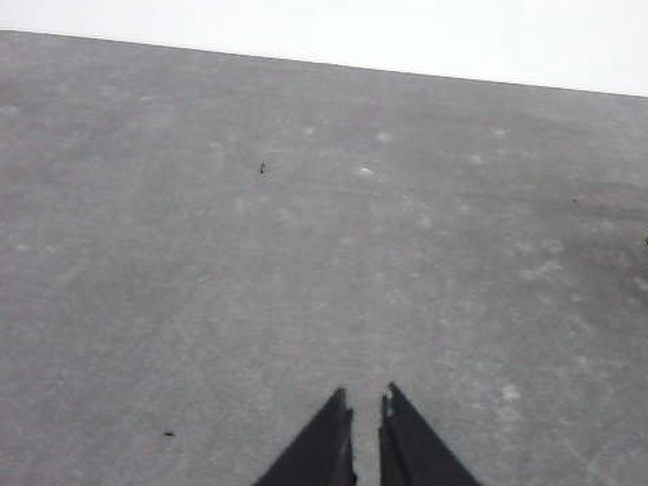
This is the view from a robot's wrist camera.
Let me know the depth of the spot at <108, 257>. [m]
0.355 m
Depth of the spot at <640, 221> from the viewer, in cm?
44.1 cm
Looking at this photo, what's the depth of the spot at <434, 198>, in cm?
44.9 cm
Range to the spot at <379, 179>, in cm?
46.9 cm
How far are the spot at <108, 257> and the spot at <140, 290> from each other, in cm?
3.7 cm
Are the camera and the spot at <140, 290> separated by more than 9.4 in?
yes
